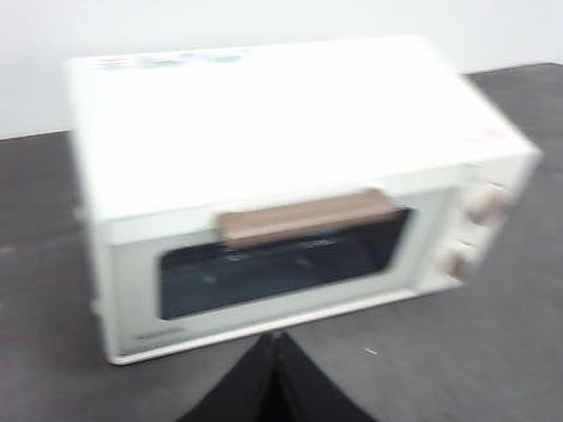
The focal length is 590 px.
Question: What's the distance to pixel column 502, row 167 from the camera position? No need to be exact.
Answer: Somewhere near 0.50 metres.

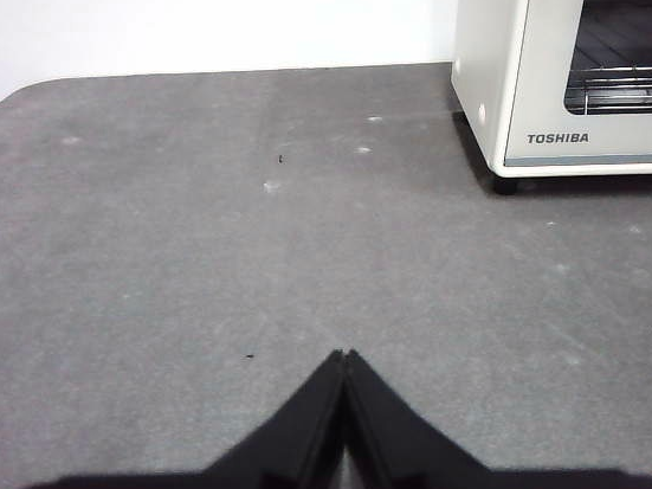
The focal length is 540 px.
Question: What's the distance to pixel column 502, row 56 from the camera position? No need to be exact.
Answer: Somewhere near 0.35 metres.

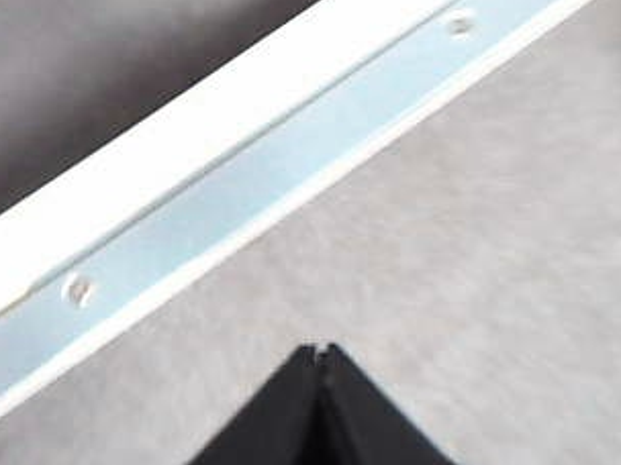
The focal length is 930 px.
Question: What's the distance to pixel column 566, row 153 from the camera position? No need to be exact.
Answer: Somewhere near 0.30 metres.

